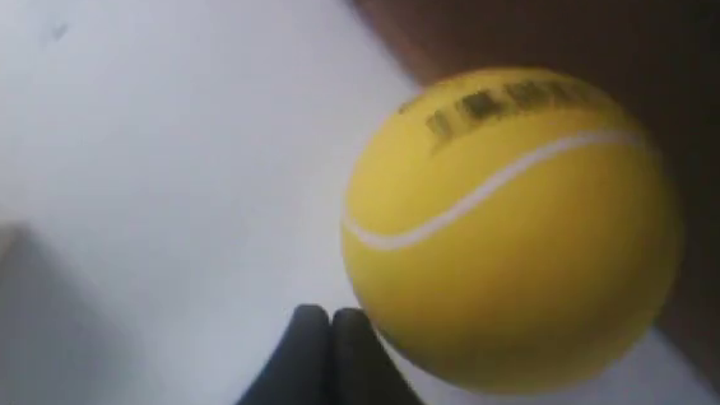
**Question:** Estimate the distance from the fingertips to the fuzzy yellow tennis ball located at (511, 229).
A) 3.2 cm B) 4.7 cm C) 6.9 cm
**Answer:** B)

